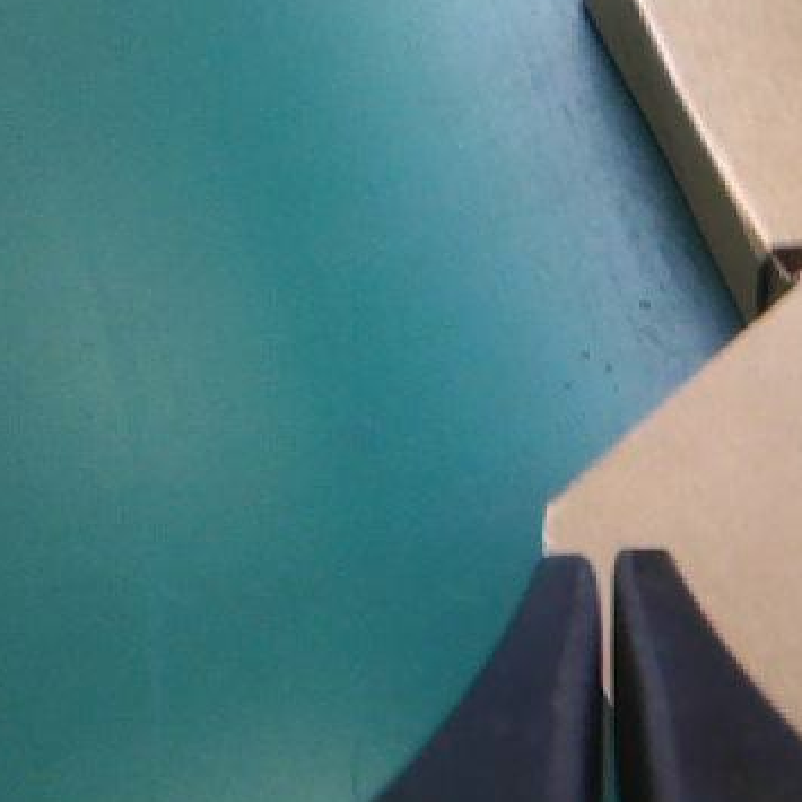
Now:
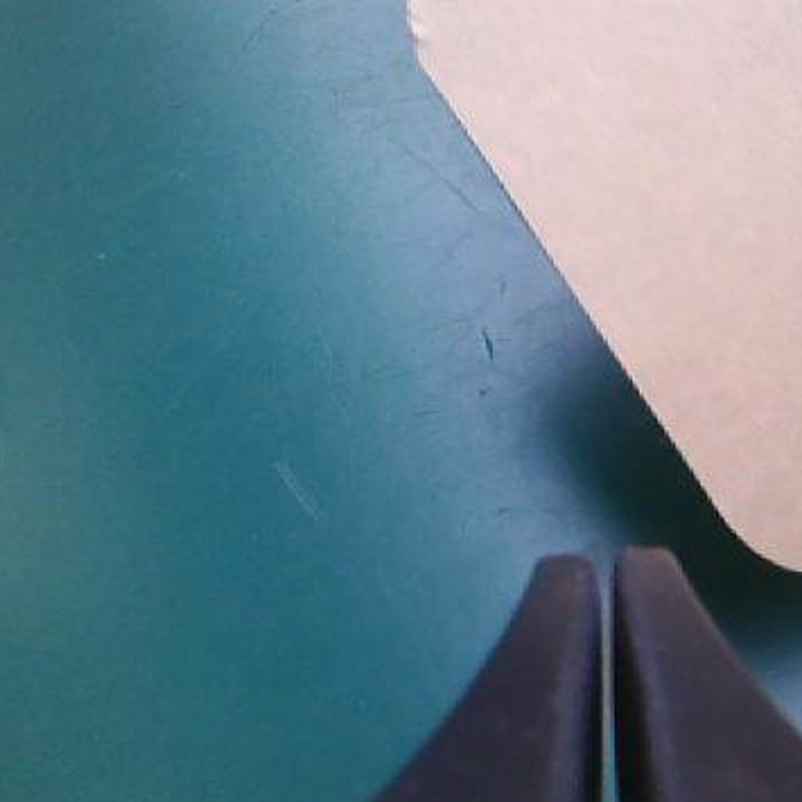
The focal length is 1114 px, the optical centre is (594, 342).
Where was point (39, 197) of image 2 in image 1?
[362, 619]
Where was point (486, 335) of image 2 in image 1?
hidden
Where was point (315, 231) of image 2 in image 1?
hidden
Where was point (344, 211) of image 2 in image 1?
hidden
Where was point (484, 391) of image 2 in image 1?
out of view
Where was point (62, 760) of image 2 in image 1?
out of view
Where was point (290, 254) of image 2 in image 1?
hidden
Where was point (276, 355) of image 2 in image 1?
hidden
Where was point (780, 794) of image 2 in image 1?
on the gripper
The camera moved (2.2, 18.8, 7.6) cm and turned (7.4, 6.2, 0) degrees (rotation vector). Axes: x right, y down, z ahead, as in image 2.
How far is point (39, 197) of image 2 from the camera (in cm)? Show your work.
Match in image 1: (362, 619)
Lens distortion: small
Corrected for the turn = (362, 619) rotated by (-7.4, -6.2, 0) degrees = (220, 789)
Parallax in y = 789 − 197 = 592 px
Pixels from centre = 789 − 342 = 447 px
Depth = (focal length × move down − pixels from centre × move ahead) ÷ parallax = (1114 × 18.8 − 447 × 7.6) ÷ 592 = (20943.2 − 3397.2) ÷ 592 = 17546 ÷ 592 = 29.6 cm
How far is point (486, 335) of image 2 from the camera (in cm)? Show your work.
Match in image 1: hidden, so can't triangulate
Estimated depth ≈ 27.6 cm
